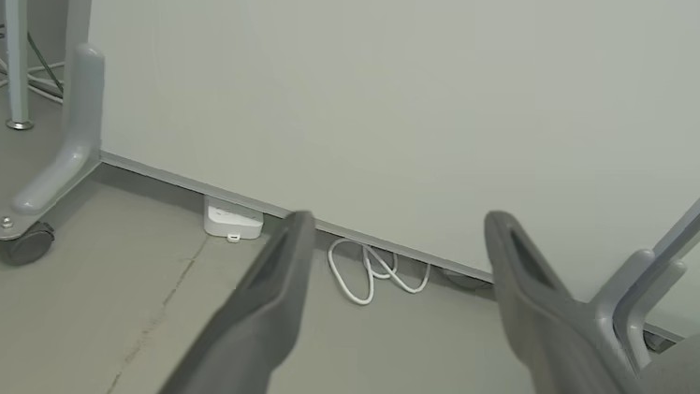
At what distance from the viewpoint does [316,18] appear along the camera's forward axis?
0.607 meters

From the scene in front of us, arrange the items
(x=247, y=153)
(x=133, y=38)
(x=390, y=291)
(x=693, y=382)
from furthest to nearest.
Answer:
(x=390, y=291)
(x=247, y=153)
(x=133, y=38)
(x=693, y=382)

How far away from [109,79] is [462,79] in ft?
1.644

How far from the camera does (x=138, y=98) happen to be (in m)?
0.704

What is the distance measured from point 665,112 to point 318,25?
52.0 cm

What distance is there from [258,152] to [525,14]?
0.436 meters

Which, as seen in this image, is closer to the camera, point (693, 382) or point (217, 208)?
point (693, 382)

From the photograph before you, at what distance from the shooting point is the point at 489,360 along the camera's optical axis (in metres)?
0.771

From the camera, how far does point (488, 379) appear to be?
74.0 cm

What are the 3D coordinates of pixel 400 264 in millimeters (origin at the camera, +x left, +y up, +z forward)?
(-99, -132, 894)

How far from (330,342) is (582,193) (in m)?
0.470

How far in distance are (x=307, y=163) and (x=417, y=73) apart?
0.225 metres

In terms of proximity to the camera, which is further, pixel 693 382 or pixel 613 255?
pixel 613 255

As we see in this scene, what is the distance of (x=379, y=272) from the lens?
85.7cm

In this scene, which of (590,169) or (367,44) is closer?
(367,44)

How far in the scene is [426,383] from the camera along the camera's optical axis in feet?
2.296

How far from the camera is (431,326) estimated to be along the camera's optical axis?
2.602ft

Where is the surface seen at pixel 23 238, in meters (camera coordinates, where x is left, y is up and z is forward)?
(0.412, -0.052, 0.634)

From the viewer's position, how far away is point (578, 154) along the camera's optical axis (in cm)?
67.7

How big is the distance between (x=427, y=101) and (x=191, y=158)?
37.8cm

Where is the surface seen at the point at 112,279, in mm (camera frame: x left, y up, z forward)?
(326, -114, 683)

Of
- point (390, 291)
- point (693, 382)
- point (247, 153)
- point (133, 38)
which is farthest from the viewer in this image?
point (390, 291)

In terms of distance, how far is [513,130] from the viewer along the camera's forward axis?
26.18 inches
